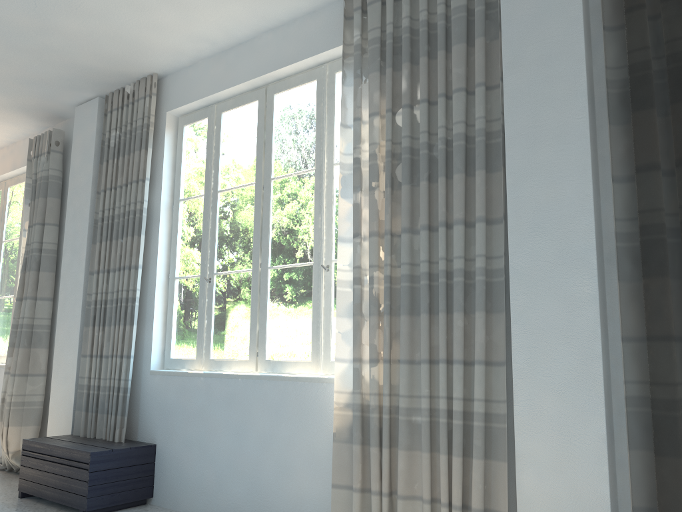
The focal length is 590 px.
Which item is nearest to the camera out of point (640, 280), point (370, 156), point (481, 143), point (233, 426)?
point (640, 280)

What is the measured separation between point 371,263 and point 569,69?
1.31 metres

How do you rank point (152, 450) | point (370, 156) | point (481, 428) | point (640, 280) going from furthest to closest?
point (152, 450) > point (370, 156) > point (481, 428) > point (640, 280)

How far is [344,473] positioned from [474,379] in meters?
0.89

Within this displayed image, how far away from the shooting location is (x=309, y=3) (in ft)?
12.2

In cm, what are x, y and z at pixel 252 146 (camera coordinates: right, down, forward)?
(-62, -82, 414)

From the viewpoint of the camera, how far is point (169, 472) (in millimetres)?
4057

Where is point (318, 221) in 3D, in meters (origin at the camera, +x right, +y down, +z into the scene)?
(-0.14, -0.26, 3.68)

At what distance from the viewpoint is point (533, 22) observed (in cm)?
275

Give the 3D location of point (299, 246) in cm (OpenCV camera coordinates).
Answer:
(-26, -11, 375)

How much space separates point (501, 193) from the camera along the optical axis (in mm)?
2813

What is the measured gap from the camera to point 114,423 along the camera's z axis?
434 centimetres

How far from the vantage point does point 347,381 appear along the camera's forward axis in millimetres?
3157

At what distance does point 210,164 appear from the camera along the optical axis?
4367 millimetres

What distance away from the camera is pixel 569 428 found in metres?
2.41

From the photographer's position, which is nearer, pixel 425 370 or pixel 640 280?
pixel 640 280

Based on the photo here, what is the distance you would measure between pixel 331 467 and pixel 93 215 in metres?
3.04

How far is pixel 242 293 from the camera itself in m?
4.01

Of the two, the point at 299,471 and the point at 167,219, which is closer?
the point at 299,471

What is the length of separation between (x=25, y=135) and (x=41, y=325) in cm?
213

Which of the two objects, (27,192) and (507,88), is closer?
(507,88)

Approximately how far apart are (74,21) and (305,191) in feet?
6.39

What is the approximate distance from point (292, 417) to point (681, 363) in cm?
205
